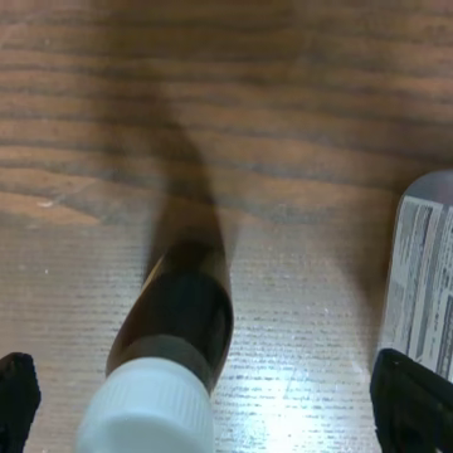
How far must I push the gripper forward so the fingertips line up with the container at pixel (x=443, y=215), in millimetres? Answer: About 57 millimetres along the axis.
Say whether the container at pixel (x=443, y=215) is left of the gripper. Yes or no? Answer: no
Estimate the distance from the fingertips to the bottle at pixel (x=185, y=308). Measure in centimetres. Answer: The fingertips are 2.8 centimetres from the bottle at pixel (x=185, y=308).
